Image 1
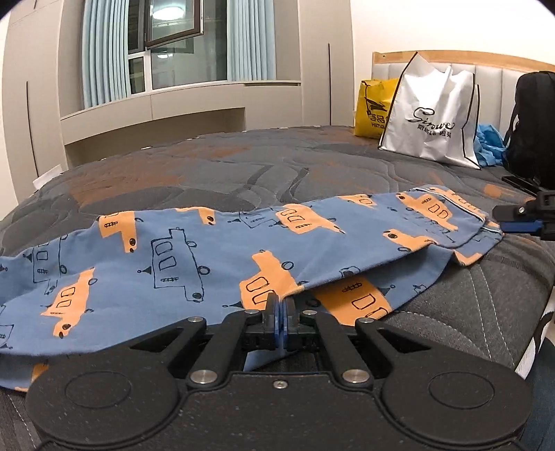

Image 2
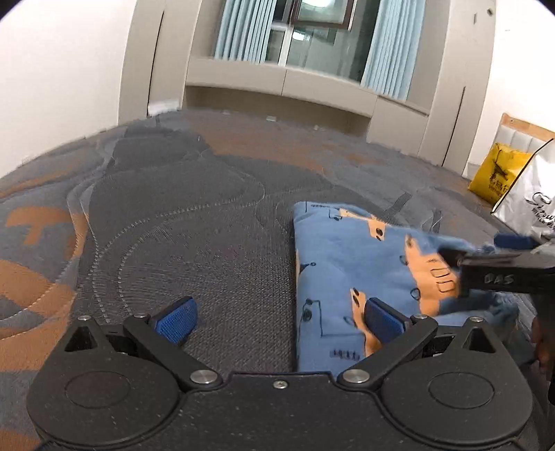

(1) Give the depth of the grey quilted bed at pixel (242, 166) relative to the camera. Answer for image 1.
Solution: around 22.4 inches
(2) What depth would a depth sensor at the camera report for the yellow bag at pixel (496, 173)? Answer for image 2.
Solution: around 28.3 inches
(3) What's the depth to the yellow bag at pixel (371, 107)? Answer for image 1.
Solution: around 33.8 inches
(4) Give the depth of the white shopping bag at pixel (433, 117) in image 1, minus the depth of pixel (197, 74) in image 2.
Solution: -34.7 inches
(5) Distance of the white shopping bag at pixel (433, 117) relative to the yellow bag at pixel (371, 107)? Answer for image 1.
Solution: around 12.7 inches
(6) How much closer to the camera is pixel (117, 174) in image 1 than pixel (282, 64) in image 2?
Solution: 53.6 inches
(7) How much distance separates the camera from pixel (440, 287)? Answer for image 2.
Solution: around 6.9 inches
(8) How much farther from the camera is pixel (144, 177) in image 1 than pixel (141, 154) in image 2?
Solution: 5.7 inches
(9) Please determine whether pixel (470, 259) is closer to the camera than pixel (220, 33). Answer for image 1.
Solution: yes
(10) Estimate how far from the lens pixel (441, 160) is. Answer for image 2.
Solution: around 72.1 inches
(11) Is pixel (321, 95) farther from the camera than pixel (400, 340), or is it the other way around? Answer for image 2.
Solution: pixel (321, 95)
